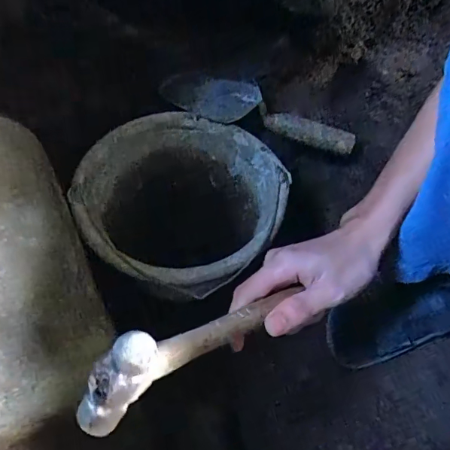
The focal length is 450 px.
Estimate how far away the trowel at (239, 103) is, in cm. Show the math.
Edge pixels: (160, 84), (354, 135)
Physical size ~ 27.5 cm
Size in the image = sqrt((354 - 160)**2 + (135 - 84)**2) = 201 px
Distance from the camera = focal length * physical size / size in the image = 450 * 27.5 / 201 = 61.6 cm
